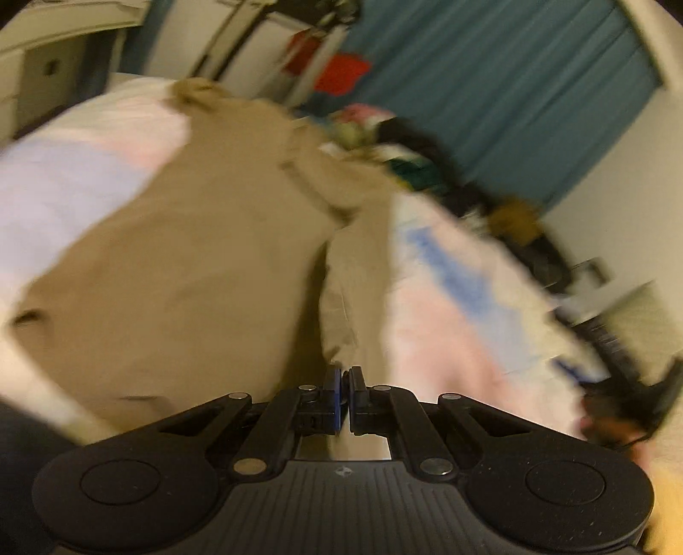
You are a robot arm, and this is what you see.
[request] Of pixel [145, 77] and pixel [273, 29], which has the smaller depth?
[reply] Pixel [145, 77]
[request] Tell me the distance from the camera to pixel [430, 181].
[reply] 1.3 metres
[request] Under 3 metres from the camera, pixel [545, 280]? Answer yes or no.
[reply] Yes
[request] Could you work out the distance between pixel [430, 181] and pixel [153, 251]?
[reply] 1.3 metres
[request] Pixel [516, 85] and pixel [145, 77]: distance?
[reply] 1.7 metres
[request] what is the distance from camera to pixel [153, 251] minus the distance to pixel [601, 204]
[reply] -1.2 metres
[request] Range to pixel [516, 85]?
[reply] 1.3 metres
